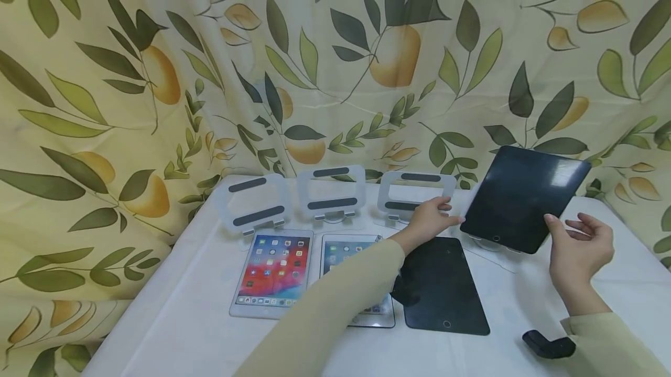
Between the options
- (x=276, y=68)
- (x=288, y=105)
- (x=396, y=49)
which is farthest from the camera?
(x=288, y=105)

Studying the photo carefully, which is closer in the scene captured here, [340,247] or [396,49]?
[396,49]

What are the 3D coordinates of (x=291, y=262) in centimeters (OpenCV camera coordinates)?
(-6.9, 16.9, 51.8)

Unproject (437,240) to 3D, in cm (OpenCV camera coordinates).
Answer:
(24.5, 12.5, 54.6)

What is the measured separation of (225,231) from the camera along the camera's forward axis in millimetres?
586

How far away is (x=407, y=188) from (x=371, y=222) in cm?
17.1

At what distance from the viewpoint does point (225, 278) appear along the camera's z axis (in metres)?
0.500

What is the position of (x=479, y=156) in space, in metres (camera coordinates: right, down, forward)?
(0.363, -0.084, 0.590)

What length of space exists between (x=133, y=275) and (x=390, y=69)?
0.671 meters

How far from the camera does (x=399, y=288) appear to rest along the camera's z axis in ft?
1.215

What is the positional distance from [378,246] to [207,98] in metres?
0.541

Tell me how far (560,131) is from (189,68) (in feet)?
2.614

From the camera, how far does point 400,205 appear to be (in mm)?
558

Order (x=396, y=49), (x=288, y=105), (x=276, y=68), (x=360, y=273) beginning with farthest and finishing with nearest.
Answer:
(x=288, y=105), (x=276, y=68), (x=396, y=49), (x=360, y=273)

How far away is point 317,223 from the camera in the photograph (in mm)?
599

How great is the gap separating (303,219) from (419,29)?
46.3cm

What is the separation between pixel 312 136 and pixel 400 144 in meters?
0.207

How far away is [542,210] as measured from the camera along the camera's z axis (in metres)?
0.448

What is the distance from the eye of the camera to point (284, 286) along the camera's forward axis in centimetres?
48.3

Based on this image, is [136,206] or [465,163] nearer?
[136,206]

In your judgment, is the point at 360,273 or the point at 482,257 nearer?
the point at 360,273

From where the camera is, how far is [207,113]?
0.630m

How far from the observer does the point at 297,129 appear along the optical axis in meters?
0.601
